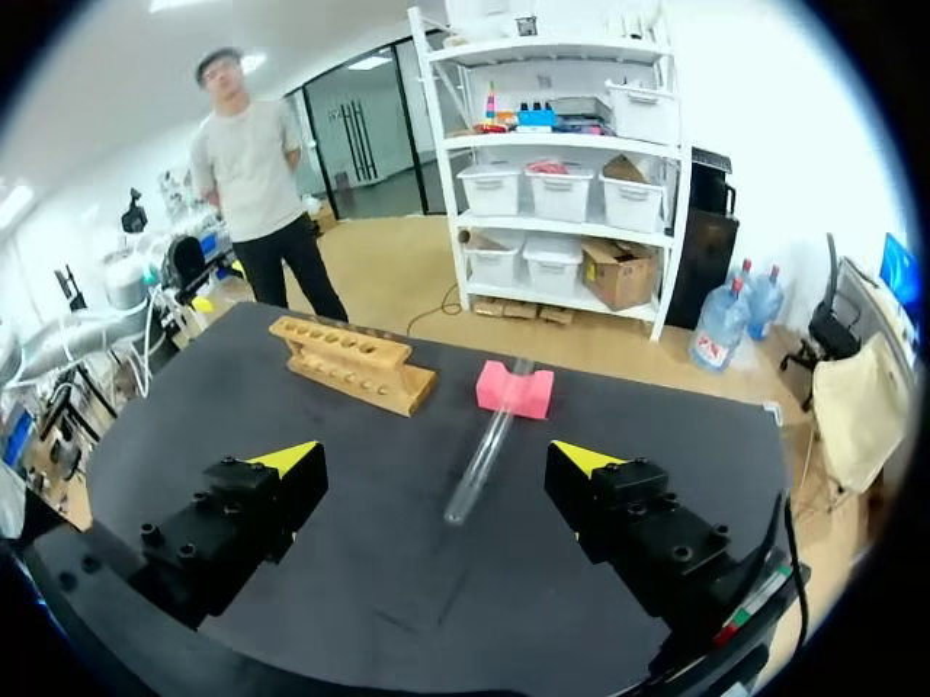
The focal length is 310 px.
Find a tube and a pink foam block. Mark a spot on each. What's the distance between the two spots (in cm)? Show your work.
Tube: at (467, 494), depth ≈ 27.1 cm
Pink foam block: at (531, 398), depth ≈ 31.4 cm
Gap across the image ≈ 11.2 cm
Depth gap = 31.4 - 27.1 = 4.3 cm
Total distance = √(gap across the image² + depth gap²) = √(11.2² + 4.3²) = 12.0 cm
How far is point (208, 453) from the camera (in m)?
0.330
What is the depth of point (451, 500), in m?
0.269
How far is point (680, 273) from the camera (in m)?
1.238
